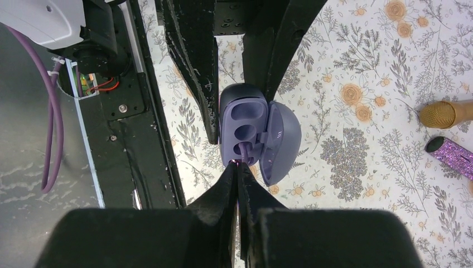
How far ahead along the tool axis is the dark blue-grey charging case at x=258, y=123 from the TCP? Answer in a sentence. The axial distance from the jaws to the dark blue-grey charging case is 1.6 centimeters.
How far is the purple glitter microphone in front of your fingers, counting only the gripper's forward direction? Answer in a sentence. For the fingertips to be even with the purple glitter microphone, the arm must advance 15.2 centimeters.
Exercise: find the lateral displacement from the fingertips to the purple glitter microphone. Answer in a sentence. The lateral offset of the purple glitter microphone from the gripper fingertips is 36.0 centimeters right.
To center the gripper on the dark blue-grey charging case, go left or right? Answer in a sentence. The dark blue-grey charging case is positioned to the gripper's right.
